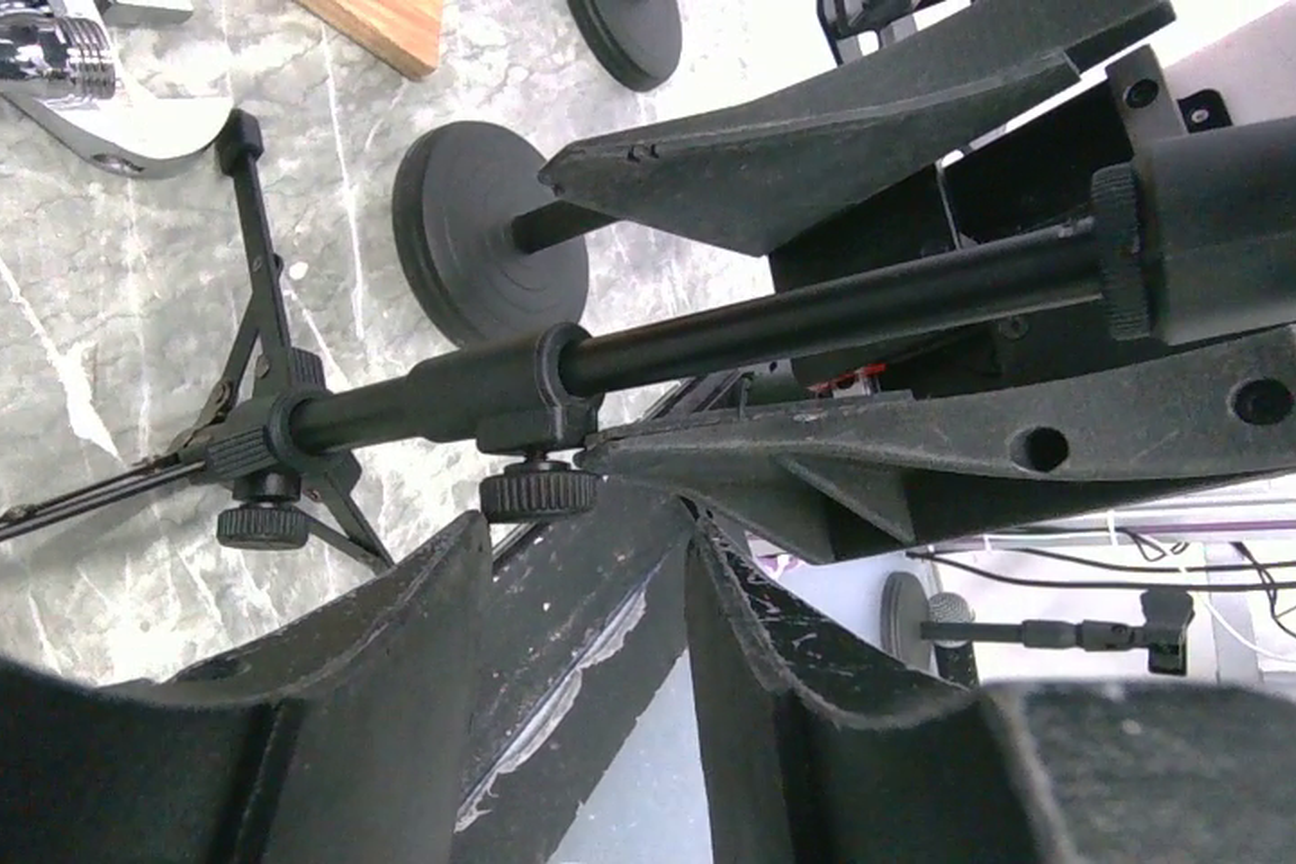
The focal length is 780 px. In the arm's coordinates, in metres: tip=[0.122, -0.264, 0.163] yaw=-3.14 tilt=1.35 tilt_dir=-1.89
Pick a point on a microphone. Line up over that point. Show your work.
Microphone: at (1264, 225)
Where the gripper would land: (191, 576)
Error right in the picture ≈ -0.001 m
Error up in the picture ≈ 0.028 m
Picture right, in the arm's axes = (cos(yaw), sin(yaw)) = (cos(-3.14), sin(-3.14)) = (-1.000, -0.002)
Picture up, in the arm's axes = (-sin(yaw), cos(yaw)) = (0.002, -1.000)
Move = error right · picture right + error up · picture up = -0.001 · (-1.000, -0.002) + 0.028 · (0.002, -1.000) = (0.001, -0.028) m
New position = tip + move = (0.122, -0.264) + (0.001, -0.028) = (0.123, -0.292) m
Distance to move = √(0.001² + (-0.028)²) = 0.028 m
Lined up already (within 0.02 m)? 0.028 ≥ 0.02, so no
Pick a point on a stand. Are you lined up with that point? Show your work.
Stand: at (420, 398)
Where the gripper would land: (191, 576)
Error right in the picture ≈ -0.019 m, ignoring height (the point only appears right of the landing spot because of the viewpoint)
Error up in the picture ≈ 0.027 m
Picture right, in the arm's axes = (cos(yaw), sin(yaw)) = (cos(-3.14), sin(-3.14)) = (-1.000, -0.002)
Picture up, in the arm's axes = (-sin(yaw), cos(yaw)) = (0.002, -1.000)
Move = error right · picture right + error up · picture up = -0.019 · (-1.000, -0.002) + 0.027 · (0.002, -1.000) = (0.019, -0.027) m
New position = tip + move = (0.122, -0.264) + (0.019, -0.027) = (0.141, -0.291) m
Distance to move = √(0.019² + (-0.027)²) = 0.033 m
Lined up (within 0.02 m)? 0.033 ≥ 0.02, so no
